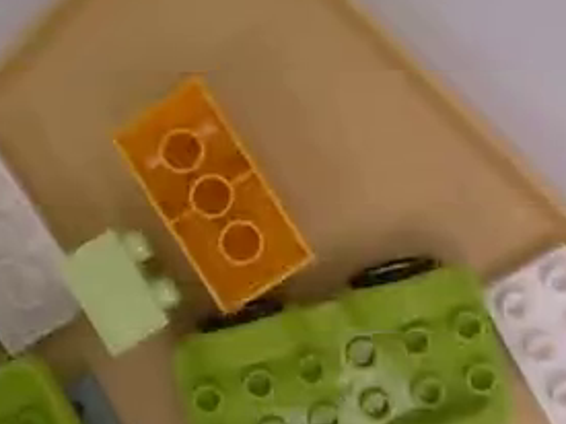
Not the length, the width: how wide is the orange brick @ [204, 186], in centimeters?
It's about 3.2 cm across.

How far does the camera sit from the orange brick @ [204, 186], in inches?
About 9.5 in.

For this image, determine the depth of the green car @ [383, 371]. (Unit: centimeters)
24.0 cm, roughly.

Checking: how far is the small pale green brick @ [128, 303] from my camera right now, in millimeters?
Looks like 233 mm.

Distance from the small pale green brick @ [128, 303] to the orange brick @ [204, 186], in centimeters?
approx 4.2 cm

